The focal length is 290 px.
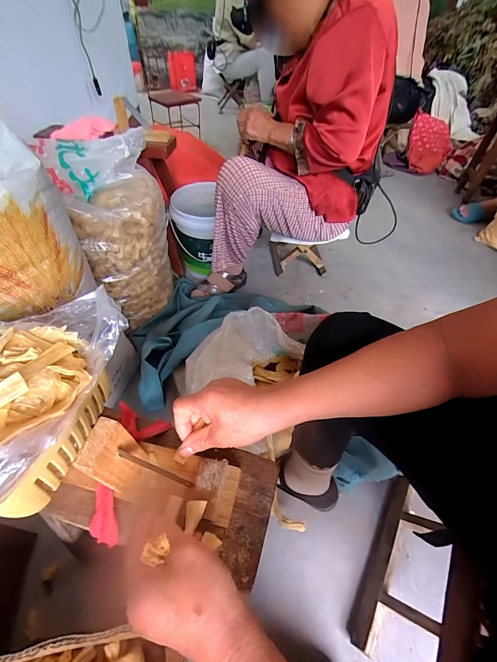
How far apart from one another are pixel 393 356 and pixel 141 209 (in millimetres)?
655

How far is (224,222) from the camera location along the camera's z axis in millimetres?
779

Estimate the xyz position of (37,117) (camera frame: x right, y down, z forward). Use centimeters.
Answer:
(-94.3, -95.2, 130.7)

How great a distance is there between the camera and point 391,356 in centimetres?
31.3

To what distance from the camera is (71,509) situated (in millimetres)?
319

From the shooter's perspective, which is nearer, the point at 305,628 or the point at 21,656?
the point at 21,656

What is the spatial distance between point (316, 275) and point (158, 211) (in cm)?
64.9

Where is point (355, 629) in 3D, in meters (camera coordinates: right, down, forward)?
(0.187, 0.522, 0.511)

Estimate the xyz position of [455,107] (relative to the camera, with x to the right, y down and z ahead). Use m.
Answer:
(1.414, -1.528, 2.003)

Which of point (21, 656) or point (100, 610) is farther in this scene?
point (100, 610)

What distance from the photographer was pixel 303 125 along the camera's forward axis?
72.7 centimetres

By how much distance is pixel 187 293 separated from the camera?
1015 mm

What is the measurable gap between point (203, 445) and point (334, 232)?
0.829 meters

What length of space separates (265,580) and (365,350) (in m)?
0.519

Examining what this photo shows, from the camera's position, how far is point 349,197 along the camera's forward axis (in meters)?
0.878

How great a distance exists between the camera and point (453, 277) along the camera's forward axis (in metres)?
1.150

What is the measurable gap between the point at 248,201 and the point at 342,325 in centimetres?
45.2

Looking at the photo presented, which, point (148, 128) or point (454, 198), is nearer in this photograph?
point (148, 128)

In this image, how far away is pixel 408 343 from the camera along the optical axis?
0.313 metres

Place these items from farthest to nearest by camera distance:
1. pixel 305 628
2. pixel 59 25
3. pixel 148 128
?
pixel 59 25, pixel 148 128, pixel 305 628

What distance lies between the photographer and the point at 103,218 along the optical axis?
0.653m

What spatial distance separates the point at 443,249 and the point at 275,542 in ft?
4.428

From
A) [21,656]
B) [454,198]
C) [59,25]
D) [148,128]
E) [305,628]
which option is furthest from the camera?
[454,198]
